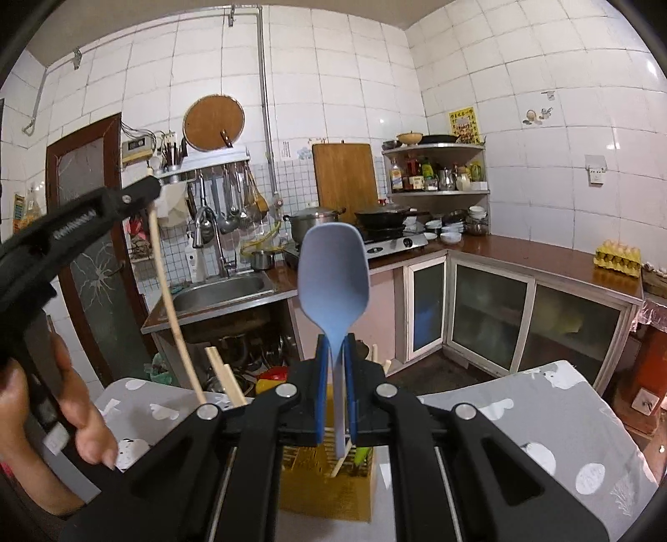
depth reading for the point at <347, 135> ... 1.57 m.
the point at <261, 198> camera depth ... 1.36 m.
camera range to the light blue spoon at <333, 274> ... 0.11 m.
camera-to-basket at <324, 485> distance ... 0.17 m.
